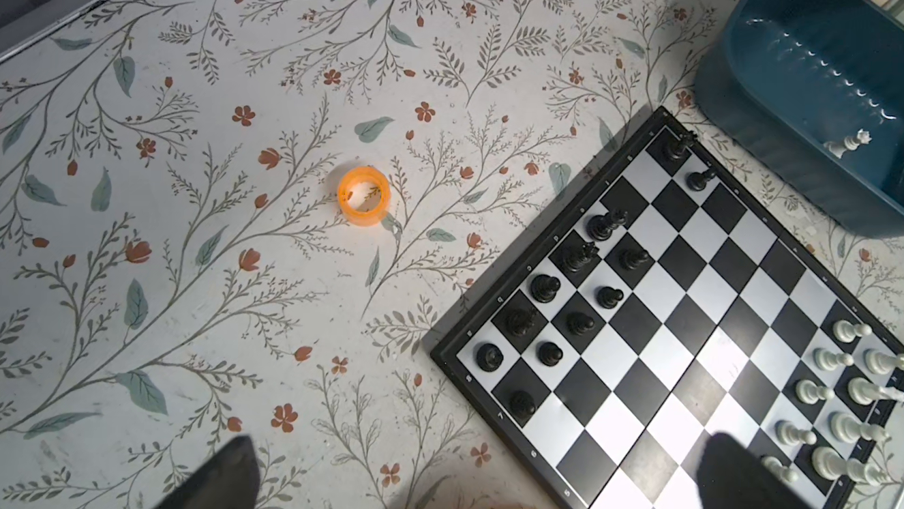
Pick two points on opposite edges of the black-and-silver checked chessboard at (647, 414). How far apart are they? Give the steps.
Physical size ≈ 27.8 cm
Edge pixels: (560, 503), (808, 252)
Size in pixels = √((808 − 560)² + (503 − 252)²) = 353 px
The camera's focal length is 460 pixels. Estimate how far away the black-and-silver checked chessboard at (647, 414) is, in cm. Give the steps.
Distance = focal length × physical size ÷ size in pixels = 460 × 27.8 ÷ 353 = 36.2 cm
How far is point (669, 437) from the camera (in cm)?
32.7
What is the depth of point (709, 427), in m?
0.333
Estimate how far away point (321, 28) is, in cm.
39.4
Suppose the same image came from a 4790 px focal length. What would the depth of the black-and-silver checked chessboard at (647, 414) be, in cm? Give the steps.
Distance = focal length × physical size ÷ size in pixels = 4790 × 27.8 ÷ 353 = 377.2 cm
